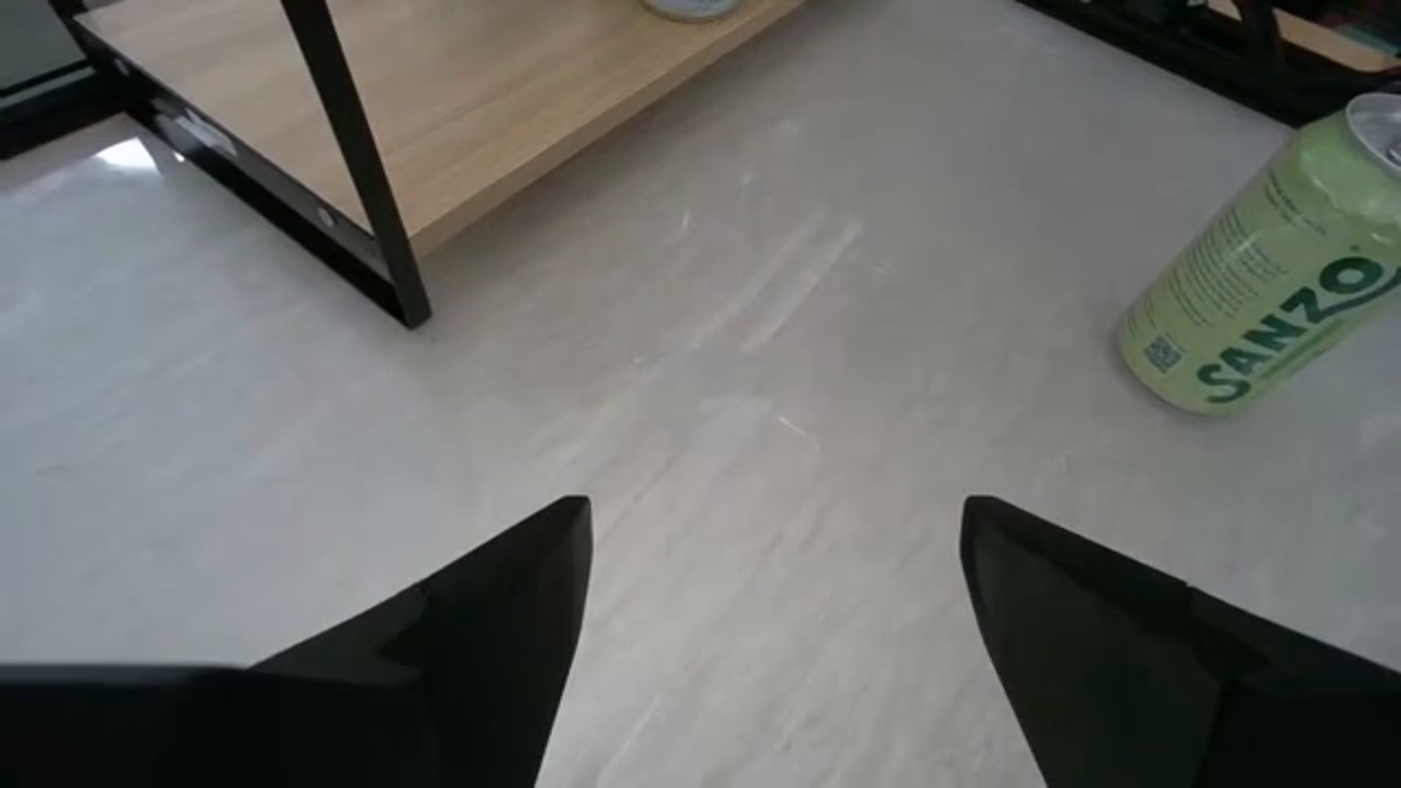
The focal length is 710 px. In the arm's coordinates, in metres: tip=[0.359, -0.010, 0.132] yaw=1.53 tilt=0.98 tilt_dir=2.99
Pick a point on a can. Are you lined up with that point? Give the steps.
Can: pixel (1286, 272)
Spot straight below the gripper: (669, 714)
Gap right in the picture ≈ 0.202 m
Gap up in the picture ≈ 0.131 m
Picture right, in the arm's axes = (cos(yaw), sin(yaw)) = (cos(1.53), sin(1.53)) = (0.041, 0.999)
Picture up, in the arm's axes = (-sin(yaw), cos(yaw)) = (-0.999, 0.041)
Move = gap right * picture right + gap up * picture up = 0.202 * (0.041, 0.999) + 0.131 * (-0.999, 0.041) = (-0.123, 0.207) m
New position = tip + move = (0.359, -0.010) + (-0.123, 0.207) = (0.236, 0.197) m
Length of the move = sqrt((-0.123)^2 + 0.207^2) = 0.241 m
Lined up (within 0.02 m)? 0.241 >= 0.02, so no
